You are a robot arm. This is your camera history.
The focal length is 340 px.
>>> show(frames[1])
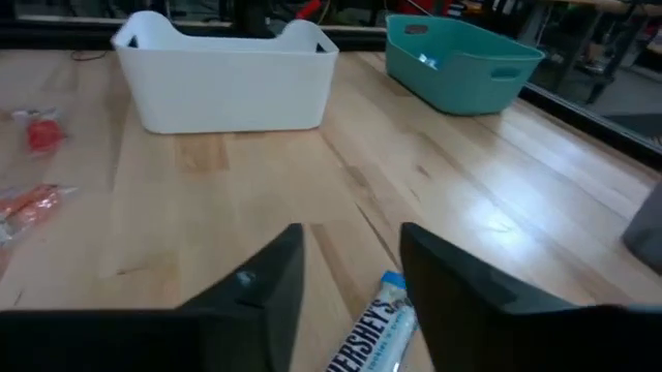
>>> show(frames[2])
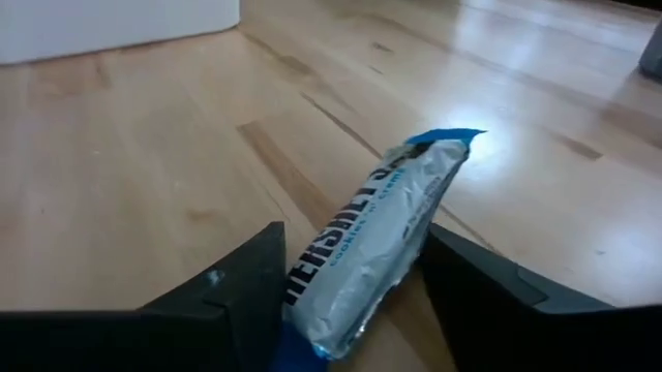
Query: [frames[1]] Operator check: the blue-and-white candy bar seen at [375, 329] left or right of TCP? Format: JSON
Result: {"estimate": "right"}
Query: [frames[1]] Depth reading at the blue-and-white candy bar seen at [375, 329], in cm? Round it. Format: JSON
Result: {"estimate_cm": 17}
